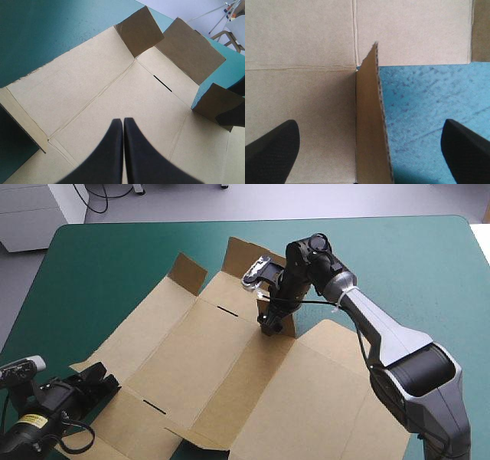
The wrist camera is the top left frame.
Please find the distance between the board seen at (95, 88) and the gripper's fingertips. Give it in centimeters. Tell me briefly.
The board seen at (95, 88) is located 26 centimeters from the end effector's fingertips.

